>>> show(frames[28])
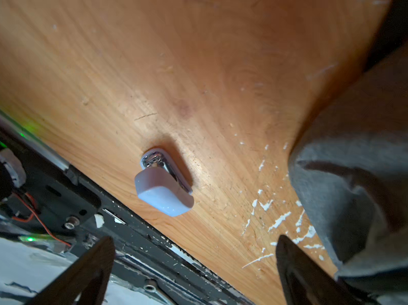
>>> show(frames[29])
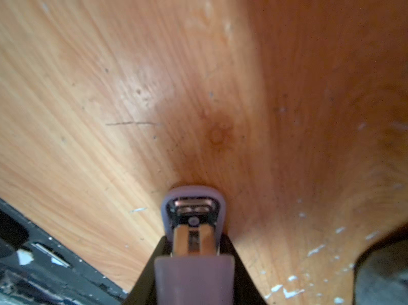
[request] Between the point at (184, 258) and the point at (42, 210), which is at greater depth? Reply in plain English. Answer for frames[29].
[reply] Between the point at (184, 258) and the point at (42, 210), the greater distance from the camera belongs to the point at (42, 210).
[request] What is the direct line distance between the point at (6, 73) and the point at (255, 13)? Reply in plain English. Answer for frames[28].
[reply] Measured in 3D, the distance from the point at (6, 73) to the point at (255, 13) is 0.178m.
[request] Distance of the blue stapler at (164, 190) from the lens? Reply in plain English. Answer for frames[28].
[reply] The blue stapler at (164, 190) is at a depth of 0.131m.
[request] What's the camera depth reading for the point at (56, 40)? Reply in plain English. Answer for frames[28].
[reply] As far as I can tell, the point at (56, 40) is 0.107m from the camera.
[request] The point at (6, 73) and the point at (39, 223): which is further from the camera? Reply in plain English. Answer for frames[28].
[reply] Of the pair the point at (6, 73) and the point at (39, 223), the one farther out is the point at (39, 223).
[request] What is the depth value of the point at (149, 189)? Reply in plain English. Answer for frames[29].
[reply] Looking through the camera, the point at (149, 189) is about 0.077m away.
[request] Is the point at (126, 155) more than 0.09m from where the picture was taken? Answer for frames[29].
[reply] Nope.
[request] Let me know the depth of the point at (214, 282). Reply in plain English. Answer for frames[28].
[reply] The range from the camera to the point at (214, 282) is 0.274m.
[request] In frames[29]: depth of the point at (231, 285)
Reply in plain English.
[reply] In camera coordinates, the point at (231, 285) has a depth of 0.064m.
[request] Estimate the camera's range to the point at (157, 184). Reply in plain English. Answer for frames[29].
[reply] Measured from the camera, the point at (157, 184) is 0.075m away.
